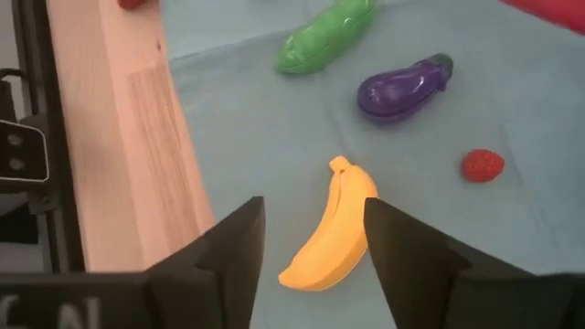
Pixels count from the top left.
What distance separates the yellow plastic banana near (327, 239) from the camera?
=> 7.3 inches
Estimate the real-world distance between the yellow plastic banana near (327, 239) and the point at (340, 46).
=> 5.4 inches
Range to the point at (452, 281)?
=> 2.4 inches
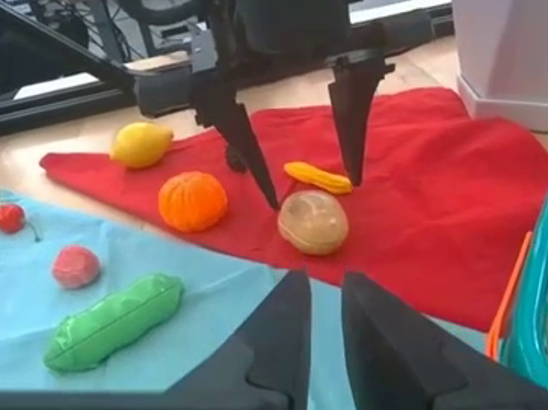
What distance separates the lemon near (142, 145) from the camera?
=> 18.3 inches
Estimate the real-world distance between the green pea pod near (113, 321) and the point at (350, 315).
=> 9.0 inches
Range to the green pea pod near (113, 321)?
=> 11.4 inches
